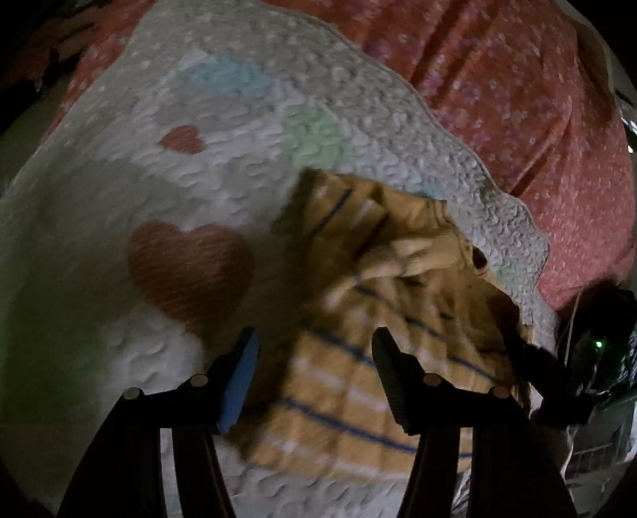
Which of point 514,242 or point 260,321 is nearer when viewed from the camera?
point 260,321

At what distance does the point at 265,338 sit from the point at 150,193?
0.455ft

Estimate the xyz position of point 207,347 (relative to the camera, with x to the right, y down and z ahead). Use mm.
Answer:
(-65, 49, 129)

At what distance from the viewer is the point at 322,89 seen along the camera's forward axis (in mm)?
224

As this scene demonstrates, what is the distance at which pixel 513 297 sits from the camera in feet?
1.161

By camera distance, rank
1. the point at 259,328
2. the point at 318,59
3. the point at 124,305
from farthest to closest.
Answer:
1. the point at 318,59
2. the point at 259,328
3. the point at 124,305

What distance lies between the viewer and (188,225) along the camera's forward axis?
0.158 m

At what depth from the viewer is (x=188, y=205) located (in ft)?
0.537

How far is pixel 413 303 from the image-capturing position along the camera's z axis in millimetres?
169

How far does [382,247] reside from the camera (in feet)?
0.614

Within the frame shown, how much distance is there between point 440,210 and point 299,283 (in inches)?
8.19

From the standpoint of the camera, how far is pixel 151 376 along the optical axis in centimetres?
9.9

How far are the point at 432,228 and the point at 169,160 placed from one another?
0.280m

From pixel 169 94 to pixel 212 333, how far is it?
0.248 meters

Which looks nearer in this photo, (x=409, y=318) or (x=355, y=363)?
(x=355, y=363)

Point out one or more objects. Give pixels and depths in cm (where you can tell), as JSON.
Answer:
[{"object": "green light", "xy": [597, 343]}, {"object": "orange flowered bedspread", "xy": [537, 119]}, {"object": "white quilted mat", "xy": [198, 179], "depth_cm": 17.6}]

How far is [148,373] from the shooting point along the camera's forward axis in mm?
99

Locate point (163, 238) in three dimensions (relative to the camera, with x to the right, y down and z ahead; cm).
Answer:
(-10.6, -1.8, 14.4)
